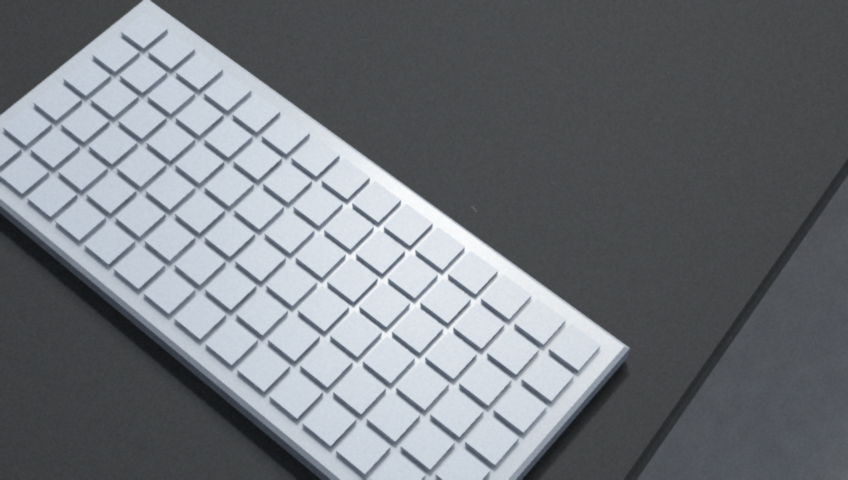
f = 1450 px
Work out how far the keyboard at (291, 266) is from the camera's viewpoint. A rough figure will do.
647 mm.
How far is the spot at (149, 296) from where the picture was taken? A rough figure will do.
638 mm.
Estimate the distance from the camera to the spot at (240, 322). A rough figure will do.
635 mm.
